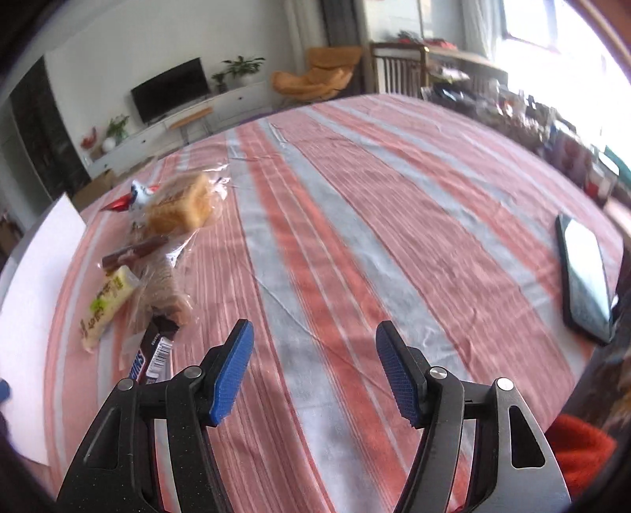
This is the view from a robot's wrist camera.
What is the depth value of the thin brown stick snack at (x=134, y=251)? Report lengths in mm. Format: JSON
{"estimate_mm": 210}
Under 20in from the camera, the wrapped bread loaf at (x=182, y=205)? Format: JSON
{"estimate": true}
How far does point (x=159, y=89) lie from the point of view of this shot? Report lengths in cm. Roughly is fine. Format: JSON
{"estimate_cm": 175}
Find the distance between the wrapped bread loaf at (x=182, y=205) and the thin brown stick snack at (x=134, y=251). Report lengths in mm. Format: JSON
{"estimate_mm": 73}
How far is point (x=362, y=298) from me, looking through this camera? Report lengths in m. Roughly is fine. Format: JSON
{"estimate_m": 0.17}
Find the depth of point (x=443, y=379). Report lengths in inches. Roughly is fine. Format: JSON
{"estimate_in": 3}
